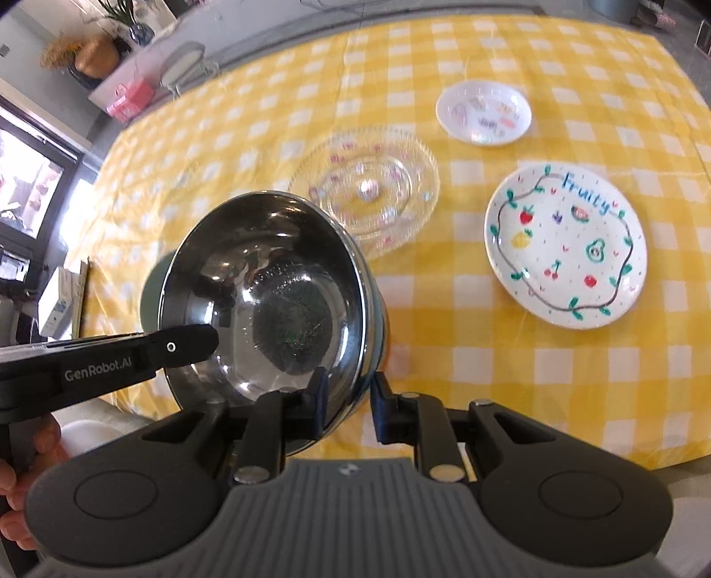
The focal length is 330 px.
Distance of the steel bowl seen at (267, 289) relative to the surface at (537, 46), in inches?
17.6 inches.
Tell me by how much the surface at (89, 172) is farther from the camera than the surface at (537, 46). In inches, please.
63.0 inches.
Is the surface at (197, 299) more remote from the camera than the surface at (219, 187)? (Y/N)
N.
